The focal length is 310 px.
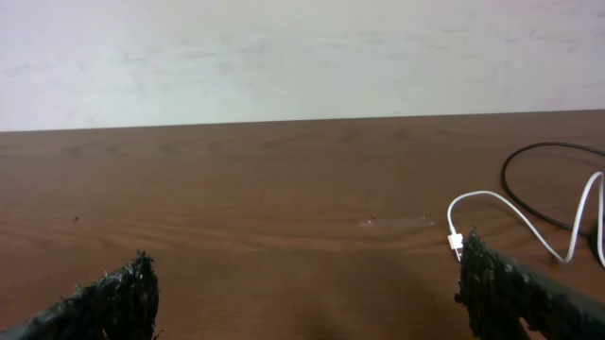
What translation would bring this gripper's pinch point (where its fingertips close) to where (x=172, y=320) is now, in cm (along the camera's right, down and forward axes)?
(-11.2, 9.9, 17.3)

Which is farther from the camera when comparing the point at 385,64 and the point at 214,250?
the point at 385,64

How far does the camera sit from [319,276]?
0.967 feet

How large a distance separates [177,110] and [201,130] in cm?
7.5

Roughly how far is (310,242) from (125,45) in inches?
20.69

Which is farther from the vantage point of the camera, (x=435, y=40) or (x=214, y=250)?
(x=435, y=40)

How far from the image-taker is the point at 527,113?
1.835 ft

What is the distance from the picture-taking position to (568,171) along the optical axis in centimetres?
40.1

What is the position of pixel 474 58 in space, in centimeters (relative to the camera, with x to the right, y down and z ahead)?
(30.6, -19.4, 53.4)

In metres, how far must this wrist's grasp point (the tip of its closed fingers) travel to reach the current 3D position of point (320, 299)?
0.197

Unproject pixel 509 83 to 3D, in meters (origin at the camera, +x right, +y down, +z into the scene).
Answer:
(0.380, -0.154, 0.550)

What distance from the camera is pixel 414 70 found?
55.4 centimetres

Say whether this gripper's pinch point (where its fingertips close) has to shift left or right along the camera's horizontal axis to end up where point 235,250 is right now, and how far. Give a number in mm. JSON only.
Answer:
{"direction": "left", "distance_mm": 69}

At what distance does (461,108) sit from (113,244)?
607 mm

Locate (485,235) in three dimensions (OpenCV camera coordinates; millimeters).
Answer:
(195, 71, 320)

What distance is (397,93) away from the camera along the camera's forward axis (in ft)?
1.897

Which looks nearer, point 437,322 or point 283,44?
point 437,322

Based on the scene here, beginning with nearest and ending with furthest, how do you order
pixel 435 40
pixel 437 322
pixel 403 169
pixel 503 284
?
pixel 503 284 < pixel 437 322 < pixel 403 169 < pixel 435 40

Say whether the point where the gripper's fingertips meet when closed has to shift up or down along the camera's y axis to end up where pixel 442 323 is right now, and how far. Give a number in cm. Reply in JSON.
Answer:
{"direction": "down", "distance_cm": 9.0}

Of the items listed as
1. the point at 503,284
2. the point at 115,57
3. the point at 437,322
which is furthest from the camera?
the point at 115,57

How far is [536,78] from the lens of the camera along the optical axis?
54.2 cm

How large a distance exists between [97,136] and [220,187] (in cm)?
38.2

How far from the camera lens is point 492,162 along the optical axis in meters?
0.434

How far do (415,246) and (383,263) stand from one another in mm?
43

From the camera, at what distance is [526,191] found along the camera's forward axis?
37.5 centimetres

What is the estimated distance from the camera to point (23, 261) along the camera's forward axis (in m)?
0.345

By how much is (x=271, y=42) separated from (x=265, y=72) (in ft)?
0.184
